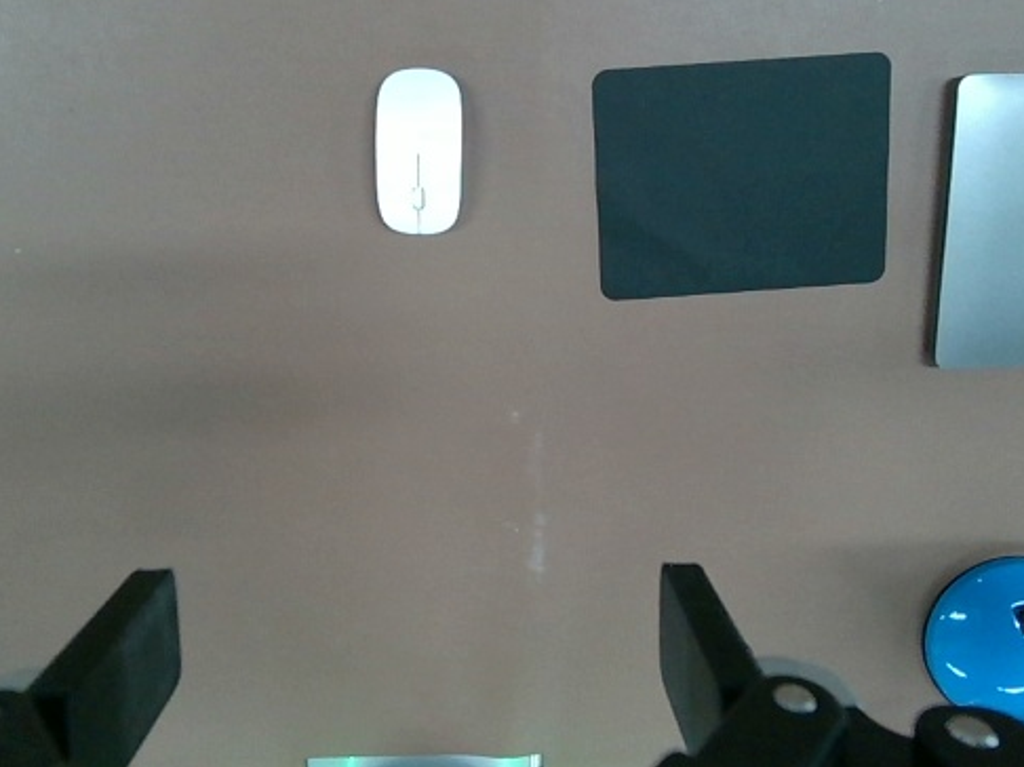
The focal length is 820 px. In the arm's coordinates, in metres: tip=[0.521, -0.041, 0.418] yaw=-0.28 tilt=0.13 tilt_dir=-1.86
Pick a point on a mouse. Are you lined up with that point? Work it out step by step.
Mouse: at (418, 114)
Where the gripper would land: (459, 230)
Offset right in the picture ≈ -0.026 m
Offset up in the picture ≈ 0.082 m
Picture right, in the arm's axes = (cos(yaw), sin(yaw)) = (cos(-0.28), sin(-0.28)) = (0.961, -0.276)
Picture up, in the arm's axes = (-sin(yaw), cos(yaw)) = (0.276, 0.961)
Move = offset right × picture right + offset up × picture up = -0.026 × (0.961, -0.276) + 0.082 × (0.276, 0.961) = (-0.002, 0.086) m
Target = tip + move = (0.521, -0.041) + (-0.002, 0.086) = (0.519, 0.045) m
Length of the move = √((-0.002)² + 0.086²) = 0.086 m
Lined up (within 0.02 m)? 0.086 ≥ 0.02, so no
